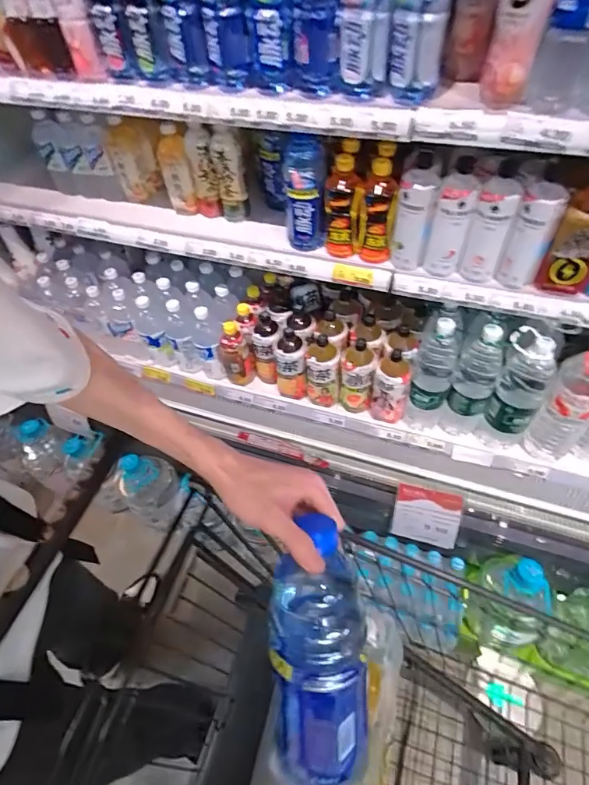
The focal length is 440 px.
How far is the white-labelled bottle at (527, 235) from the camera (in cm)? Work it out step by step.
Opposite edges: (551, 183), (513, 289)
Real size ~ 20.1 cm
Size in pixels = sqrt((551 - 513)**2 + (289 - 183)**2) = 113 px
Depth = focal length * real size / size in pixels = 440 * 20.1 / 113 = 78.3 cm
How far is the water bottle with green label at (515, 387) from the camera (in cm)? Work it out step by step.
Opposite edges: (542, 333), (497, 448)
Real size ~ 26.7 cm
Size in pixels = sqrt((542 - 497)**2 + (448 - 333)**2) = 123 px
Depth = focal length * real size / size in pixels = 440 * 26.7 / 123 = 95.5 cm
